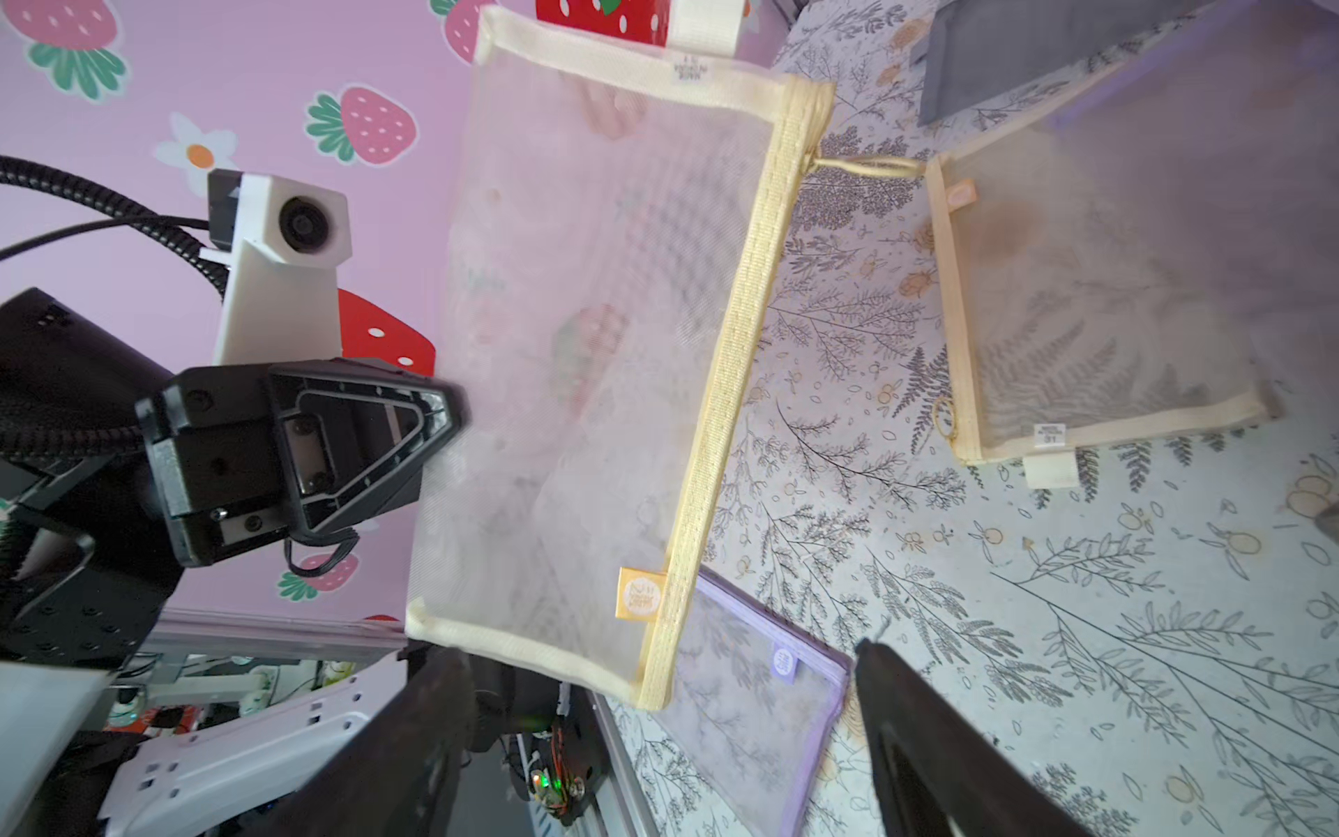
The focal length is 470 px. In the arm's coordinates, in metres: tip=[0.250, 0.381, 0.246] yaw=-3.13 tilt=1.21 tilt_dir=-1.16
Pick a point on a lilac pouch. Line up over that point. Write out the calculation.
Lilac pouch: at (760, 681)
Spot straight below the gripper: (997, 716)
Offset right in the image ≈ -0.141 m
Offset up in the image ≈ 0.022 m
Image right, in the arm's axes = (cos(yaw), sin(yaw)) = (cos(-3.13), sin(-3.13)) = (-1.000, -0.012)
Image up, in the arm's axes = (-sin(yaw), cos(yaw)) = (0.012, -1.000)
Move = offset right · image right + offset up · image up = -0.141 · (-1.000, -0.012) + 0.022 · (0.012, -1.000) = (0.141, -0.020) m
New position = tip + move = (0.250, 0.381) + (0.141, -0.020) = (0.391, 0.361) m
Length of the move = √(0.141² + (-0.020)²) = 0.142 m
Lined up already (within 0.02 m)? 0.142 ≥ 0.02, so no
